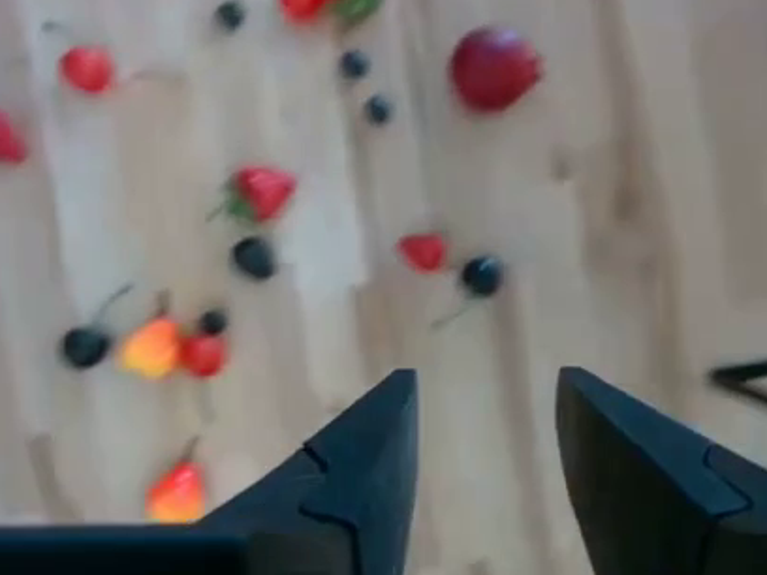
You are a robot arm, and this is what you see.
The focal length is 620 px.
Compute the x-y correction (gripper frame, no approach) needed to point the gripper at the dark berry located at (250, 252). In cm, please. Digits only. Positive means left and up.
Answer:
12, -4
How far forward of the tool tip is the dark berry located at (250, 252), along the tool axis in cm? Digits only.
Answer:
25
